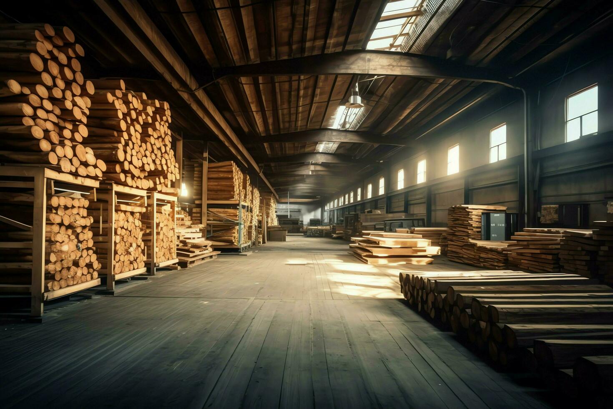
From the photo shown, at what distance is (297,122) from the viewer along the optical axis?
1132 cm

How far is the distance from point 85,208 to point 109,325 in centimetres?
197

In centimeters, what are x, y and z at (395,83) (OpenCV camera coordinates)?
(276, -373, 877)

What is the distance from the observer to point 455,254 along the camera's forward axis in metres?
9.45

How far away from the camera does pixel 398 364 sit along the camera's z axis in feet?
7.83

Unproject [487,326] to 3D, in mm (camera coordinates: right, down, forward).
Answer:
(1639, 1106, 2580)

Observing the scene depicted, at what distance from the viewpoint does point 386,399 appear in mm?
1902

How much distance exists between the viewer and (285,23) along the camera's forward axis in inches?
216

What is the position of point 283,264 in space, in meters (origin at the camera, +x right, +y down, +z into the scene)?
(-0.67, 1.76, 8.38)

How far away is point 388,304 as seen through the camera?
426cm

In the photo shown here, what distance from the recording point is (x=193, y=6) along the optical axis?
4742 millimetres

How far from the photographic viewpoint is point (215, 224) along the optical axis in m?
11.1

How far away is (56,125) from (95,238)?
1.86m

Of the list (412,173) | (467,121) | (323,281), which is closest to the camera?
(323,281)

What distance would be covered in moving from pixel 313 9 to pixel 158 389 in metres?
5.86

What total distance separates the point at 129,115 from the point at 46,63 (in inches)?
61.9

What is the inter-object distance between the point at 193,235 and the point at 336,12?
22.3 ft

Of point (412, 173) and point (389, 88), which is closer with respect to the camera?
point (389, 88)

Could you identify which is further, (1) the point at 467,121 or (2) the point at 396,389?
(1) the point at 467,121

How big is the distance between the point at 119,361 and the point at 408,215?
14.8 m

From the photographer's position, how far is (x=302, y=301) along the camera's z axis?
4.34 m

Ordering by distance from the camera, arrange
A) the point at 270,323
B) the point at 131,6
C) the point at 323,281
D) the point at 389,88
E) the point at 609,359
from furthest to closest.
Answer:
the point at 389,88, the point at 323,281, the point at 131,6, the point at 270,323, the point at 609,359

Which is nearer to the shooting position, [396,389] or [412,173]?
[396,389]
